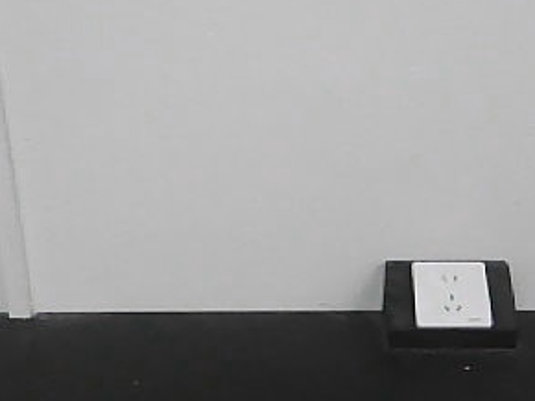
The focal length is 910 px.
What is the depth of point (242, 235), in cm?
106.4
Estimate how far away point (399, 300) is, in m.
1.04
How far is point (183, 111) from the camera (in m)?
1.00
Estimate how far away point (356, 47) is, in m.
0.97
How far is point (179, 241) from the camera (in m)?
1.07
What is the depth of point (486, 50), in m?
0.98
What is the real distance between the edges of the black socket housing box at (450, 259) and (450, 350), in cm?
10.8
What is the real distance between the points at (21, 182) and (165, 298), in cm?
21.3
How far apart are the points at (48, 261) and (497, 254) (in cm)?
52.9
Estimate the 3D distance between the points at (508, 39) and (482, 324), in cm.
31.0
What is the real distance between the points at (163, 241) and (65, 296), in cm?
14.2
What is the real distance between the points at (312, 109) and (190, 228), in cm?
20.1
